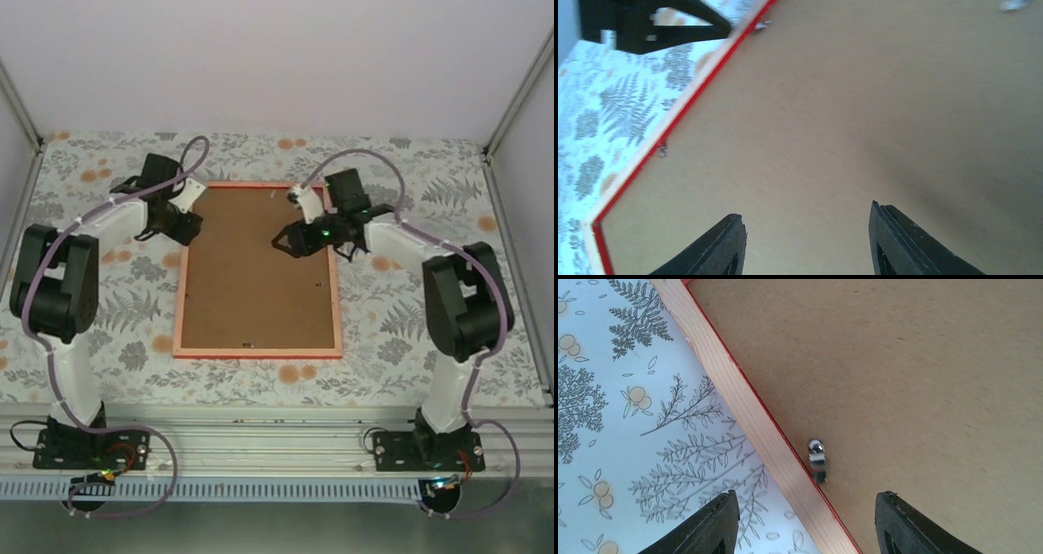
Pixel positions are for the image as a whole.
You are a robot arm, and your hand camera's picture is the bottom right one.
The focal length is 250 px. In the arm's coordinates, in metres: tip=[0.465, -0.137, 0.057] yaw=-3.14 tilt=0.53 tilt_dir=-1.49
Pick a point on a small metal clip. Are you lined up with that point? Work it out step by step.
Small metal clip: pixel (816, 459)
Where the gripper would land: (808, 490)
Offset right in the image: about 0.004 m
Offset up in the image: about 0.015 m
Image right, in the arm's axes = (cos(yaw), sin(yaw)) = (cos(-3.14), sin(-3.14)) = (-1.000, -0.002)
Image up, in the arm's axes = (-sin(yaw), cos(yaw)) = (0.002, -1.000)
Move = offset right * image right + offset up * image up = 0.004 * (-1.000, -0.002) + 0.015 * (0.002, -1.000) = (-0.004, -0.015) m
New position = tip + move = (0.465, -0.137) + (-0.004, -0.015) = (0.461, -0.152) m
Distance to move = sqrt((-0.004)^2 + (-0.015)^2) = 0.016 m
Lined up (within 0.02 m)? 0.016 < 0.02, so yes
